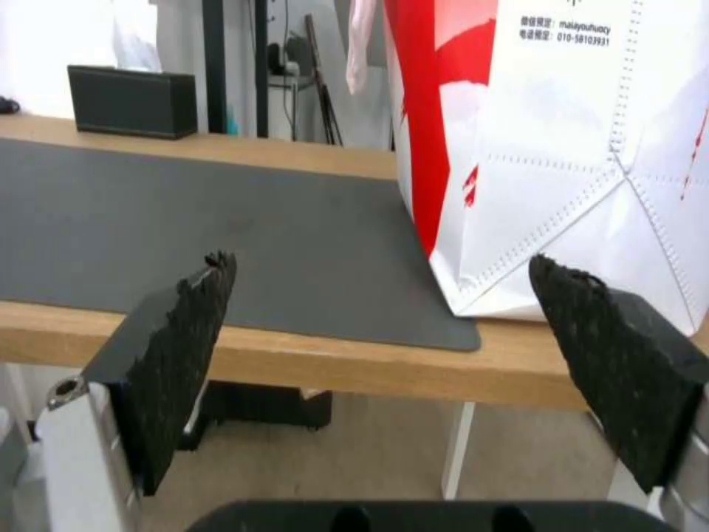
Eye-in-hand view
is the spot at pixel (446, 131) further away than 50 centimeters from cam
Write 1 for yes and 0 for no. 0
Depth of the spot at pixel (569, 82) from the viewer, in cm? 23.7 centimeters
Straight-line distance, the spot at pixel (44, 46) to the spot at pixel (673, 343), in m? 1.130 meters
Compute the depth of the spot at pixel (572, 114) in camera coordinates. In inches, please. 9.5 inches
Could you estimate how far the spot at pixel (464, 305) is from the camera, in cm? 28.4 centimeters
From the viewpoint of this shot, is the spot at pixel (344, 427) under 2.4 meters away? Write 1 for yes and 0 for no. 1
